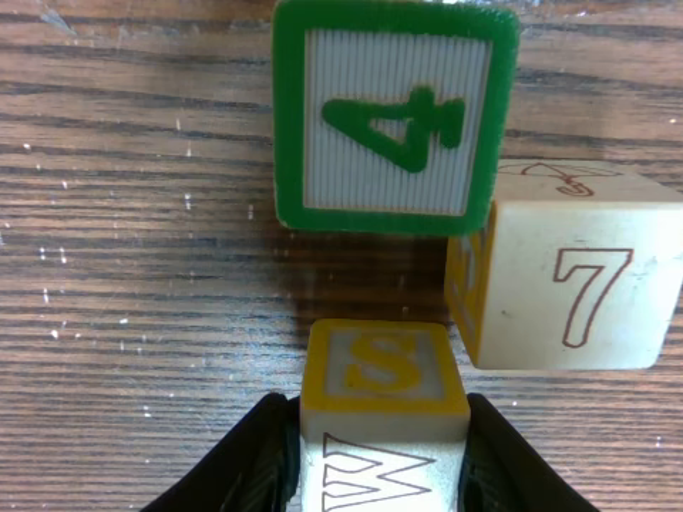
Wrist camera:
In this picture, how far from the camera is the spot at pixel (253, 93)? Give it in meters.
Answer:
Its depth is about 0.087 m.
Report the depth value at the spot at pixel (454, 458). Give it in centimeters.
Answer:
Approximately 8.3 cm.
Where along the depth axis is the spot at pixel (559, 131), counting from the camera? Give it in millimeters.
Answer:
Looks like 88 mm.
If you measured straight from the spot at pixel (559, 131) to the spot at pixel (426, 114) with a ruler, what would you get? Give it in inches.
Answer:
Just about 1.7 in.
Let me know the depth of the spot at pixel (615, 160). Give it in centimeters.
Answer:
I'd estimate 9.0 cm.
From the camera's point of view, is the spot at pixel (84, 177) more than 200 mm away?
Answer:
No.
